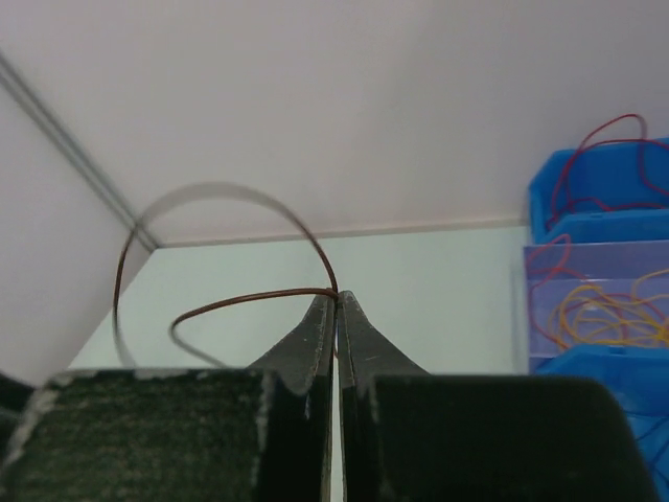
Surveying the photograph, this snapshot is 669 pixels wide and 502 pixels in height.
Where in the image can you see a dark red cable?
[253, 297]

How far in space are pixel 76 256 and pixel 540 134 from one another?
885 millimetres

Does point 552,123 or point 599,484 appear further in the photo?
point 552,123

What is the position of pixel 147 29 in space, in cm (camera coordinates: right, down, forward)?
(-28.7, -33.6, 60.6)

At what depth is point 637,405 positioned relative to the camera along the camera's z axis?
0.408m

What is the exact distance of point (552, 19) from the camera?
0.475 metres

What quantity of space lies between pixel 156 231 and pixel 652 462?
0.966 meters

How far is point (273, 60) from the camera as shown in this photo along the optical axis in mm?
593

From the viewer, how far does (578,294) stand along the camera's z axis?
1.742 feet

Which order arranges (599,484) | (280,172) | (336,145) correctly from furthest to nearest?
(280,172) > (336,145) > (599,484)

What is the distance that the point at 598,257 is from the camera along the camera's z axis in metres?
0.513

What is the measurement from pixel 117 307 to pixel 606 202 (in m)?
0.916

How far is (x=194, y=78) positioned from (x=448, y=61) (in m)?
0.391

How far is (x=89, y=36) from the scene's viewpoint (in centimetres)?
63.6

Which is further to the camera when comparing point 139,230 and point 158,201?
point 139,230

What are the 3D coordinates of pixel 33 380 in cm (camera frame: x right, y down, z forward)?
(-57.1, 23.6, 75.5)

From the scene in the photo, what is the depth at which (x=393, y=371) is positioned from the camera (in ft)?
0.251

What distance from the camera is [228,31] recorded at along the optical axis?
0.579m
